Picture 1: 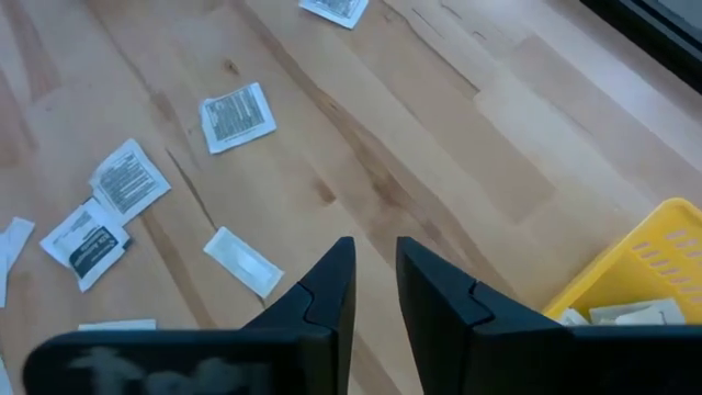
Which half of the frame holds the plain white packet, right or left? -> Left
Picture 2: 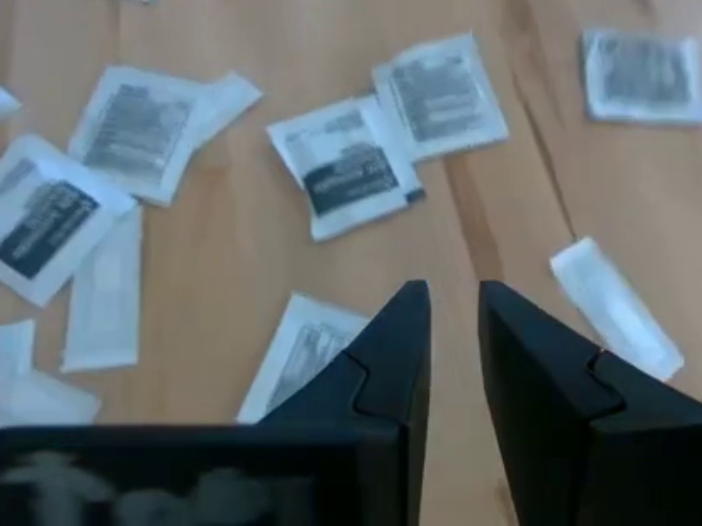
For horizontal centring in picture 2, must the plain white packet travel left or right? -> Left
